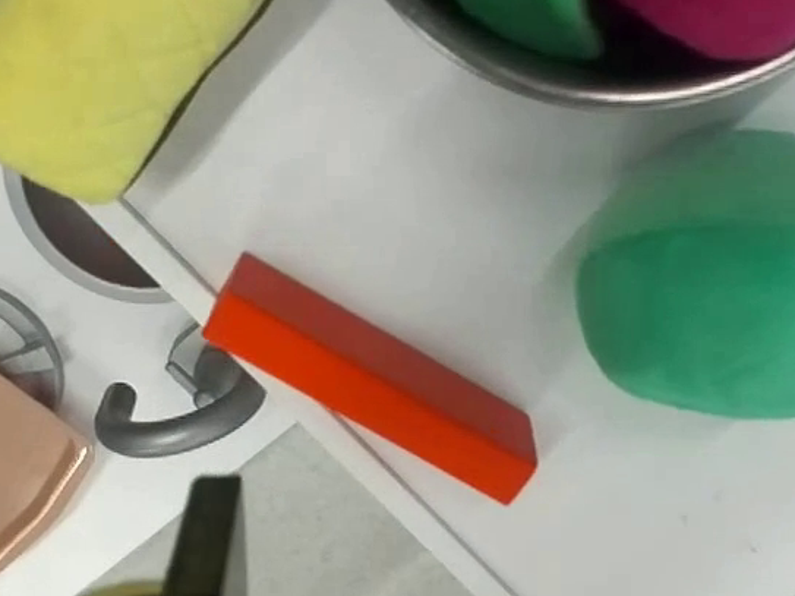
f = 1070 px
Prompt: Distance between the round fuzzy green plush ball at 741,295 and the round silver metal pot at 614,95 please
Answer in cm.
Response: about 4.8 cm

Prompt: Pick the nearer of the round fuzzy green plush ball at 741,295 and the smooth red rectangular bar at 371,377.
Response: the round fuzzy green plush ball

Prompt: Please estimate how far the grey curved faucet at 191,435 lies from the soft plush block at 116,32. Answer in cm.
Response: about 36.0 cm

